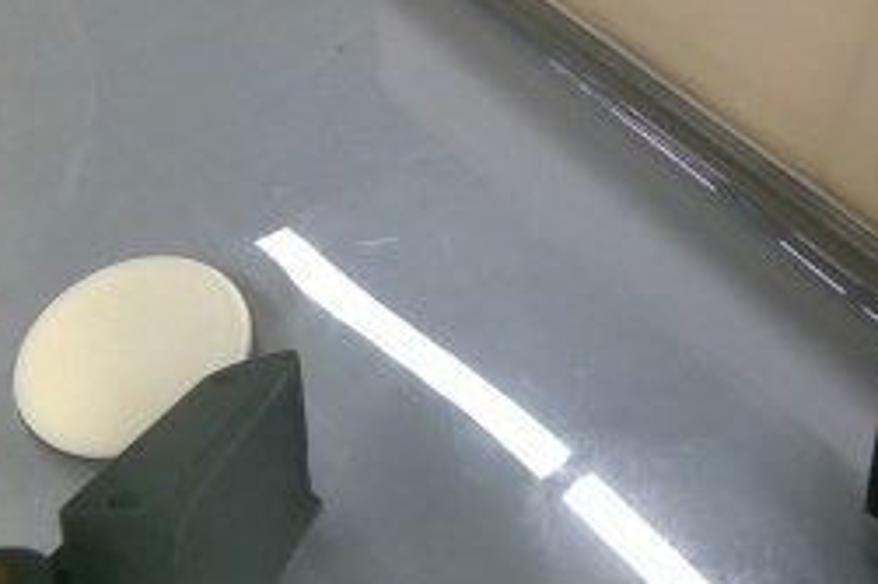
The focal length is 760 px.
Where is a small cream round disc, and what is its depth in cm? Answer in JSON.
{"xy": [134, 351], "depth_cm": 11.6}
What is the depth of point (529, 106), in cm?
14.6
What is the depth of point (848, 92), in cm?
11.4
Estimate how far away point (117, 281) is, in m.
0.120
